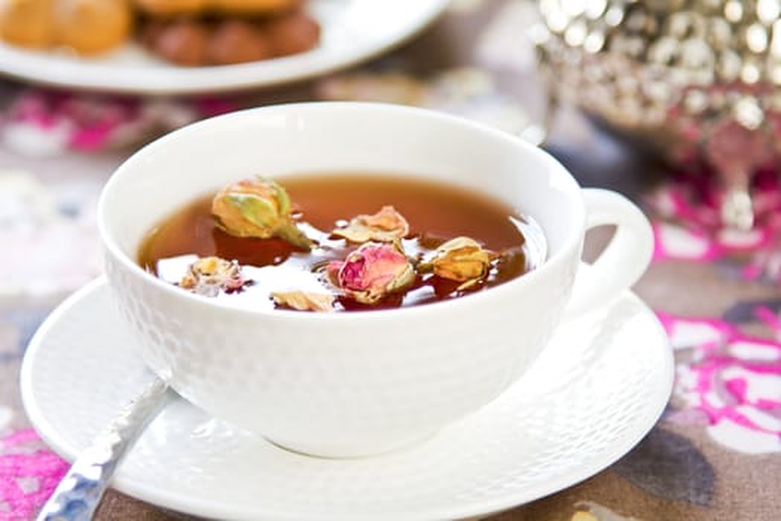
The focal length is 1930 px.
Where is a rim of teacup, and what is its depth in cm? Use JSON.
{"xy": [342, 316], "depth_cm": 35.2}
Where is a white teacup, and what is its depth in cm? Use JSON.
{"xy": [357, 349], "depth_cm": 35.5}
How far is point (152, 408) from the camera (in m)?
0.392
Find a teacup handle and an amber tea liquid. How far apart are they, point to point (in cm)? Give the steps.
Teacup handle: pixel (615, 253), depth ≈ 42.5 cm
Amber tea liquid: pixel (341, 207), depth ≈ 42.6 cm
Gap in the image plane ≈ 6.1 cm
Depth gap = 42.6 - 42.5 = 0.1 cm
Distance = √(gap in the image plane² + depth gap²) = √(6.1² + 0.1²) = 6.1 cm
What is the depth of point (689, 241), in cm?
51.6
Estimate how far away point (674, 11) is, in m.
0.516
